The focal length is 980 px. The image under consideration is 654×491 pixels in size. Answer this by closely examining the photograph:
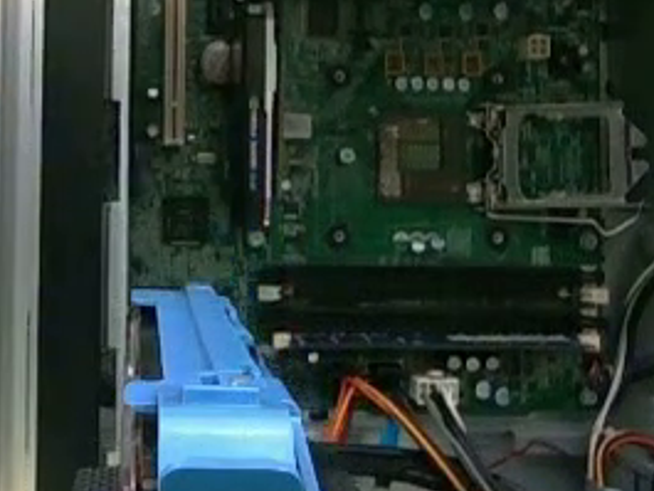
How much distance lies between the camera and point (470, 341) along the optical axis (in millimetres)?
467

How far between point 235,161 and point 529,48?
5.71 inches

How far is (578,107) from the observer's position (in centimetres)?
46.8

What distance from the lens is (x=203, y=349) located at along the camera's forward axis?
16.8cm

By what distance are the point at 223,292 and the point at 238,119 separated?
84 millimetres

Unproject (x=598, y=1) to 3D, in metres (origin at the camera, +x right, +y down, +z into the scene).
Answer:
(0.127, -0.116, 0.483)

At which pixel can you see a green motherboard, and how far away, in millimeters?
(396, 104), 467 millimeters

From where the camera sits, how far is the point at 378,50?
1.522 feet

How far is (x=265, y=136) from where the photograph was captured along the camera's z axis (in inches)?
15.18

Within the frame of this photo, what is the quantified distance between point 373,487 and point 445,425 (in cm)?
4.0

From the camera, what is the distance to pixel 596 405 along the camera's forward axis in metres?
0.50

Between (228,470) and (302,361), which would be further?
(302,361)

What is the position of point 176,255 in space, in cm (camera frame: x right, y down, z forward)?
(-6.9, 0.5, 45.0)

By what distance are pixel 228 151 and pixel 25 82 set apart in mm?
104

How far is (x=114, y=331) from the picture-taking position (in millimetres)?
298

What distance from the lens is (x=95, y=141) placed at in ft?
0.95

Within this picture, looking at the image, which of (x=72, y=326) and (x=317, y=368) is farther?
(x=317, y=368)

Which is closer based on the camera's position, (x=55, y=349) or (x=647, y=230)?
(x=55, y=349)
